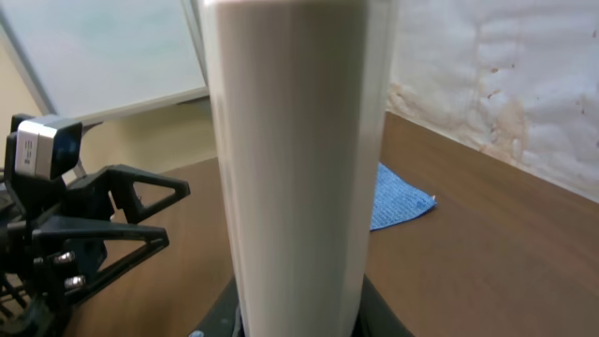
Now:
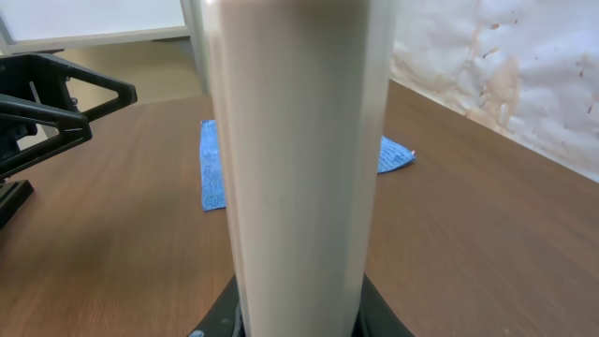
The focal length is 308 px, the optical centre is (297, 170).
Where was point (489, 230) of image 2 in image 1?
[516, 273]
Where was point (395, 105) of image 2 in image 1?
[411, 146]
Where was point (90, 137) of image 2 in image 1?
[168, 243]
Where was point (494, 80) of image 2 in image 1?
[502, 118]
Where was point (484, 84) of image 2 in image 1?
[493, 122]
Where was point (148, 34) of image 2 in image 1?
[174, 98]
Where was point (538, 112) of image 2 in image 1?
[549, 147]
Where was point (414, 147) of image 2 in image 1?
[434, 190]
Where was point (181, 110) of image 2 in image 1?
[213, 171]
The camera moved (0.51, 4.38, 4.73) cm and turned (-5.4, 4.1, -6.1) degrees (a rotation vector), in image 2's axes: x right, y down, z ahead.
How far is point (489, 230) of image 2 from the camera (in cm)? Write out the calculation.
In image 1: (516, 273)
Lens distortion: small
With the camera's turn undone = (516, 273) rotated by (5.4, -4.1, 6.1) degrees = (469, 258)
Disparity in y = 258 - 230 = 28 px
Pixels from centre = 258 - 170 = 88 px
Depth = (focal length * move down - pixels from centre * move ahead) / disparity = (308 * 4.38 - 88 * 4.73) / 28 = (1349.04 - 416.24) / 28 = 932.8 / 28 = 33.3 cm
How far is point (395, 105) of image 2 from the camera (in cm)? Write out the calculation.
In image 1: (411, 146)
Lens distortion: small
With the camera's turn undone = (411, 146) rotated by (5.4, -4.1, 6.1) degrees = (391, 128)
Disparity in y = 128 - 105 = 23 px
Pixels from centre = 128 - 170 = -42 px
Depth = (focal length * move down - pixels from centre * move ahead) / disparity = (308 * 4.38 - (-42) * 4.73) / 23 = (1349.04 - (-198.66)) / 23 = 1547.7 / 23 = 67.3 cm
